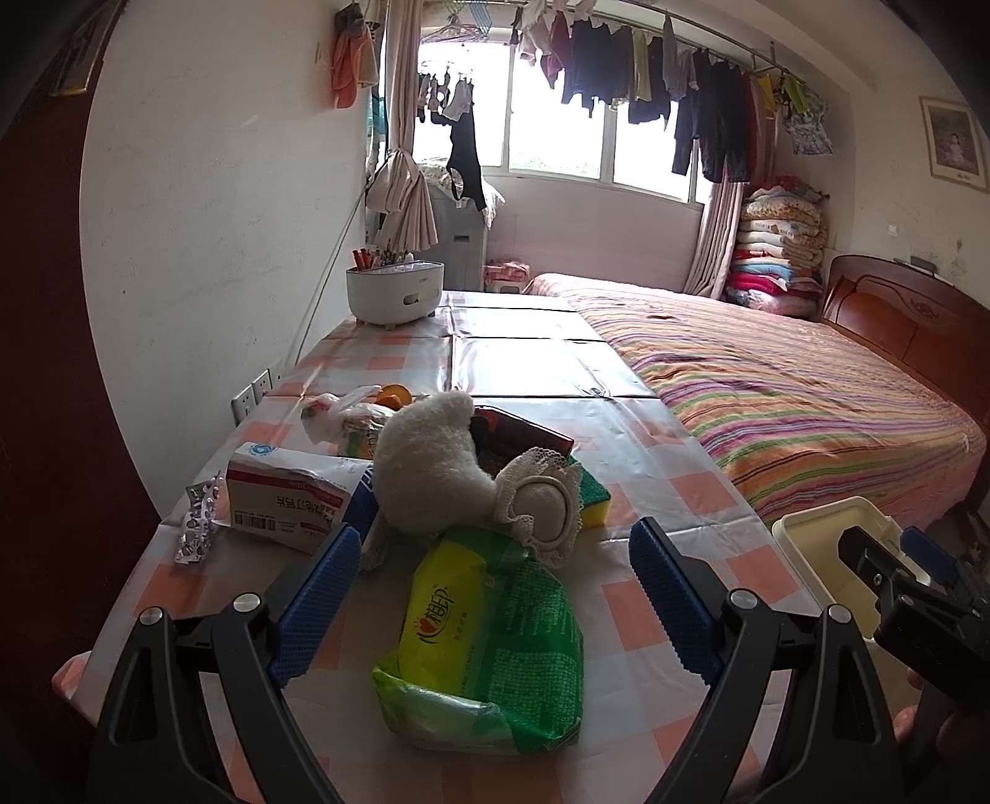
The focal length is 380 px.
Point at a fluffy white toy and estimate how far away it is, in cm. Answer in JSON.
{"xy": [431, 484], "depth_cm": 21.6}
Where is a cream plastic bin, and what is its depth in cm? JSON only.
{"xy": [809, 534], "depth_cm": 28.7}
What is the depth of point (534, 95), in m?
1.988
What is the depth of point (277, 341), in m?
0.848
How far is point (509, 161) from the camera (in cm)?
227.0
